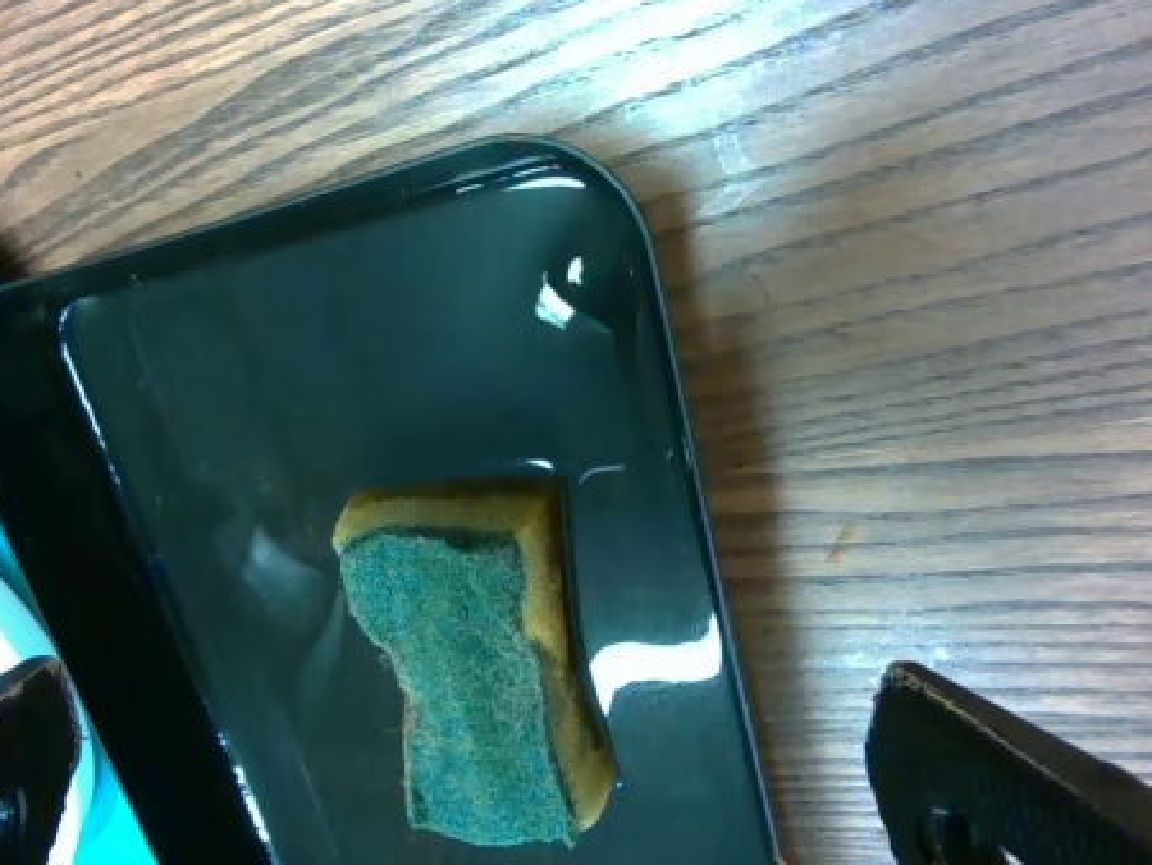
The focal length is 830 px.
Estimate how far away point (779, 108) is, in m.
0.170
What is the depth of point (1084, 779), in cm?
6.6
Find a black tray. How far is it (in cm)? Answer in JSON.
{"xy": [224, 405], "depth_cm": 23.4}
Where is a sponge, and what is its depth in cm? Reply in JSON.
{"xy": [477, 661], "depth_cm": 20.0}
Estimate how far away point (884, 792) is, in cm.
9.2
